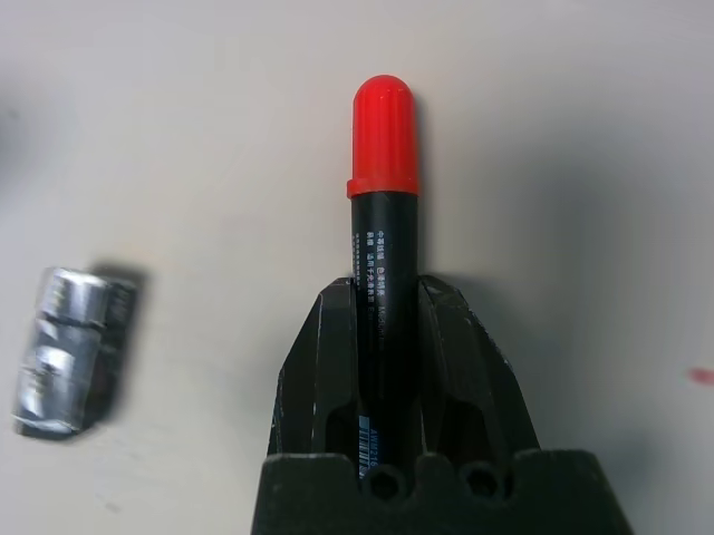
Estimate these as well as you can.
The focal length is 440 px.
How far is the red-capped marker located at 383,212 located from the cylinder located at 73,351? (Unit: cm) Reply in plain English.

A straight line from the red-capped marker located at 383,212 to the cylinder located at 73,351 would be 8.7 centimeters long.

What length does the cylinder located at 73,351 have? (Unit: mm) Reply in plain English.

The length of the cylinder located at 73,351 is about 43 millimeters.

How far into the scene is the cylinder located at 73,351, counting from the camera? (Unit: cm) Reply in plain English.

From the lens, the cylinder located at 73,351 is about 11.2 centimeters away.

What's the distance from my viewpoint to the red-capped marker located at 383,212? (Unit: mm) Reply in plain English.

The distance between the lens and the red-capped marker located at 383,212 is 110 millimeters.

